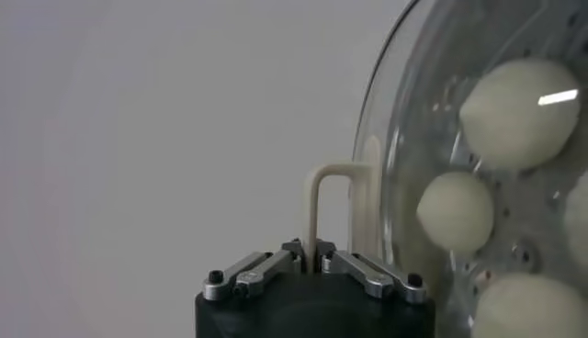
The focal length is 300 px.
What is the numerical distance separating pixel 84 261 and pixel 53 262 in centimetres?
6.0

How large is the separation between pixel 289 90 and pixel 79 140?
39.0 centimetres

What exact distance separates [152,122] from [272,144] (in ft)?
0.719

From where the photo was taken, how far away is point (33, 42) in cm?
54.0

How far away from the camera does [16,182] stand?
0.555 m

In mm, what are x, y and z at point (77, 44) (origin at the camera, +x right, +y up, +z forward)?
(-387, 231, 537)

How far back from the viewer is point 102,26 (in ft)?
1.750

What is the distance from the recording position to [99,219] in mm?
544

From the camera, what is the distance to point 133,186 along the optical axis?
0.540m

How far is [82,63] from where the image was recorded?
0.538 metres

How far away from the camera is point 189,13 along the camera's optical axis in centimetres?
52.5

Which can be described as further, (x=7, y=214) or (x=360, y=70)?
(x=7, y=214)

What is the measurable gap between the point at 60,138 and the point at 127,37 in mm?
219

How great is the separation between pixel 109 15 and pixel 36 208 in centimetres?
37.5

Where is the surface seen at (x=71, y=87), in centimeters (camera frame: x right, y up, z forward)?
(-40.1, 15.5, 54.0)

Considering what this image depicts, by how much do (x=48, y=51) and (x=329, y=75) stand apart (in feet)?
1.657

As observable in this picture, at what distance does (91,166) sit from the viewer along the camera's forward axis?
1.783ft

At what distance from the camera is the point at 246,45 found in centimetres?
52.2

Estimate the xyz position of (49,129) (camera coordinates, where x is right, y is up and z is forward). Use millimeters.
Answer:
(-445, 80, 545)
